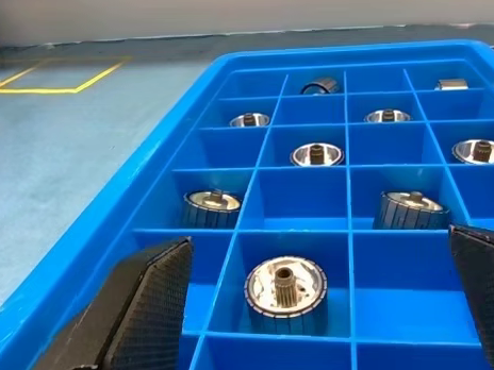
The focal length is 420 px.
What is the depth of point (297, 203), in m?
0.239
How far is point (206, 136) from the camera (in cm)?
28.3
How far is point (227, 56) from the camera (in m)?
0.367
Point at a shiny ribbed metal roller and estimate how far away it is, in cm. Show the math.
Location: (405, 211)
Edge pixels: (379, 210), (448, 210)
Size in the image = 448 - 379 = 69 px
Physical size: about 3.2 cm
Depth = focal length * physical size / size in the image = 420 * 3.2 / 69 = 19.5 cm
